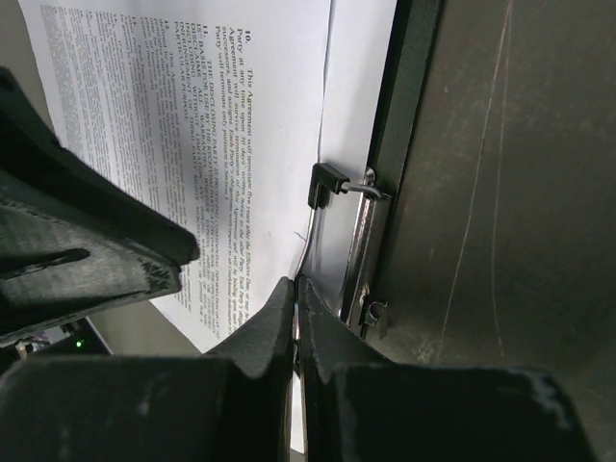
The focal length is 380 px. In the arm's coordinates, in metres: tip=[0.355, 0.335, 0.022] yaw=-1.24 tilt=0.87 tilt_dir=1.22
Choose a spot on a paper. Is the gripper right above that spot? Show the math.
Paper: at (189, 100)
Going straight down, the gripper lands at: (307, 281)
Gap right in the image ≈ -0.054 m
Gap up in the image ≈ 0.066 m
Image right, in the arm's axes = (cos(yaw), sin(yaw)) = (cos(-1.24), sin(-1.24)) = (0.325, -0.946)
Image up, in the arm's axes = (-sin(yaw), cos(yaw)) = (0.946, 0.325)
Move = gap right × image right + gap up × image up = -0.054 × (0.325, -0.946) + 0.066 × (0.946, 0.325) = (0.045, 0.073) m
New position = tip + move = (0.355, 0.335) + (0.045, 0.073) = (0.400, 0.408) m
Length of the move = √(0.045² + 0.073²) = 0.086 m
Lined up (within 0.02 m)? 0.086 ≥ 0.02, so no
